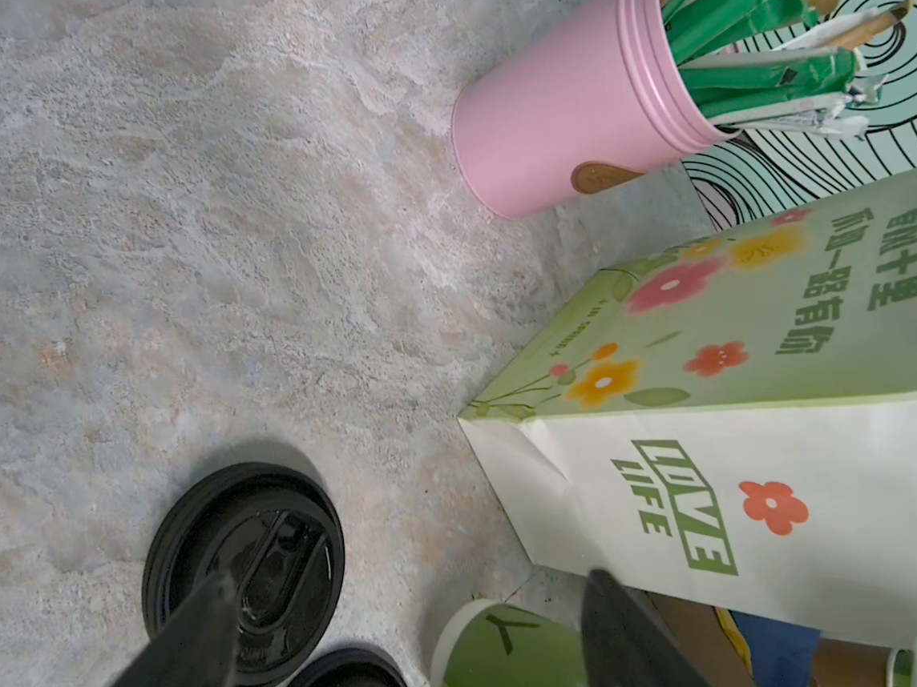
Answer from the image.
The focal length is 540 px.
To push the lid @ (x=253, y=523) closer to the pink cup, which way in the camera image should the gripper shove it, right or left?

right

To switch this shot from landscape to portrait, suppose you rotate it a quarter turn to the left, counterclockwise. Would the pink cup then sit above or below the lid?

above

